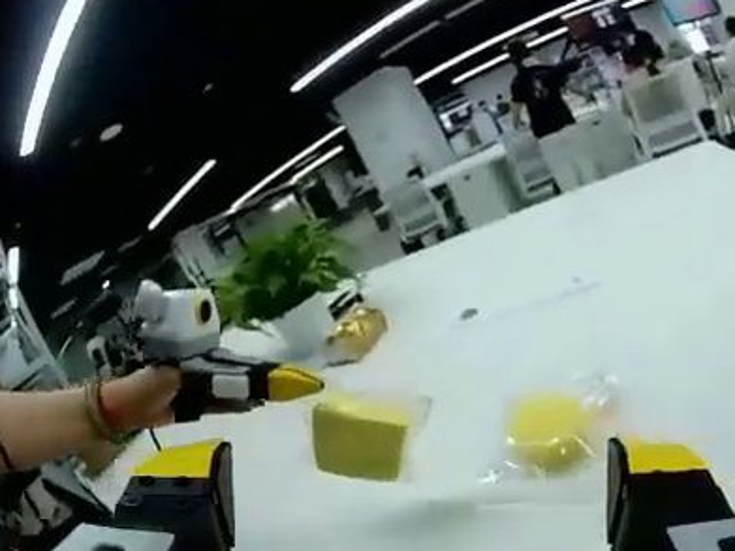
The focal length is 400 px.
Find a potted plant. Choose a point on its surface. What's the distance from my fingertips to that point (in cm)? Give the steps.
Where the fingertips would meet: at (451, 433), depth ≈ 12.8 cm
Potted plant: at (284, 277), depth ≈ 92.1 cm
Forward = object depth - fingertip depth = 92.1 - 12.8 = 79.3 cm
Right of the fingertips ≈ -33.4 cm
Down from the fingertips ≈ -4.2 cm
Distance = sqrt(forward^2 + right^2 + down^2) = sqrt(79.3^2 + (-33.4)^2 + (-4.2)^2) = 86.1 cm
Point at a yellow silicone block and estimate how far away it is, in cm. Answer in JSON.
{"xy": [359, 437], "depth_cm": 32.9}
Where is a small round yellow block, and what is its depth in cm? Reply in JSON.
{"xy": [547, 424], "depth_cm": 34.9}
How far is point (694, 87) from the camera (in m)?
2.978
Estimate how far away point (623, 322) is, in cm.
47.9
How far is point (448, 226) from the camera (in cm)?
365.7
